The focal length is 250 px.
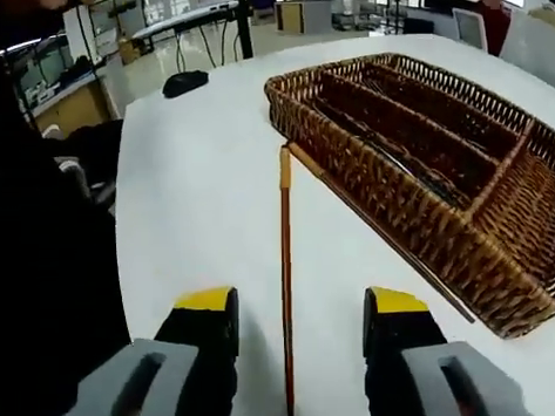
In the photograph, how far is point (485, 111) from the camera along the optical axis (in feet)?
0.763

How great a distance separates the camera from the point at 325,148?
0.205 meters

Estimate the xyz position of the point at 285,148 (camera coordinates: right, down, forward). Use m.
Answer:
(0.008, -0.063, 0.255)

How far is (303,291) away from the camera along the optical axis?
0.152 m

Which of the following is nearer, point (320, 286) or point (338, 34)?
point (320, 286)

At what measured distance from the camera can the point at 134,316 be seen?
147 millimetres

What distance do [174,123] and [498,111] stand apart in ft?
1.549

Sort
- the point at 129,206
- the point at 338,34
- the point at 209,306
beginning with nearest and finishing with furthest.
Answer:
the point at 209,306, the point at 129,206, the point at 338,34

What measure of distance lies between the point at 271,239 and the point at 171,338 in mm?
118

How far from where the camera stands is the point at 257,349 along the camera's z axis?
12.8cm

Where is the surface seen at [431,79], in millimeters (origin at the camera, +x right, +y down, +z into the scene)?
(236, -194, 288)

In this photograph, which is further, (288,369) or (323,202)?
(323,202)

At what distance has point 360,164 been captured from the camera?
171mm

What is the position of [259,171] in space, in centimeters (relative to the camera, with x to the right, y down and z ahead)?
(-1.7, -3.5, 23.6)

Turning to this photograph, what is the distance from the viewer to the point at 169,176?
0.819 ft

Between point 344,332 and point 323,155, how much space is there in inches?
5.77

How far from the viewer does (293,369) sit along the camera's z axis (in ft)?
0.387

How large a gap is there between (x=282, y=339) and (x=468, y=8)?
5218mm

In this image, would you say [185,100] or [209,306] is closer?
[209,306]

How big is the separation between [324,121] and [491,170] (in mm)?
147

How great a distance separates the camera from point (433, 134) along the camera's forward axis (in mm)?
181

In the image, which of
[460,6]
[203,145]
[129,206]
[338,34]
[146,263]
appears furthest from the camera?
[338,34]

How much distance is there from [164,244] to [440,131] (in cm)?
25.4
